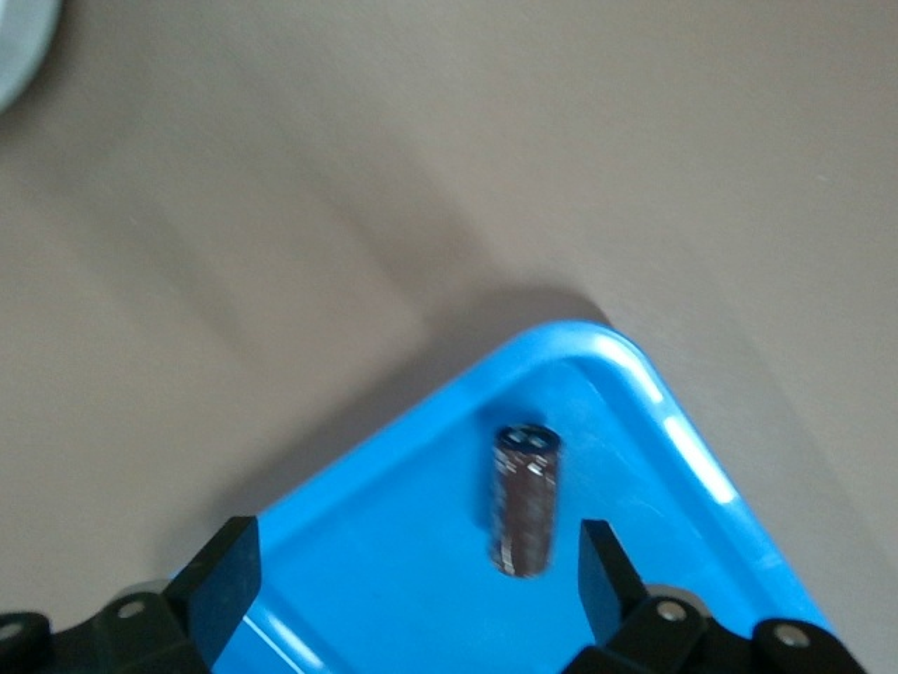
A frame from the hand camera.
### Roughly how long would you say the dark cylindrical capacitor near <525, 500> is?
6.6 cm

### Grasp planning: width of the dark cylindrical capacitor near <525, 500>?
2.6 cm

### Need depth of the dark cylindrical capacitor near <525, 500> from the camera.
22.4 cm

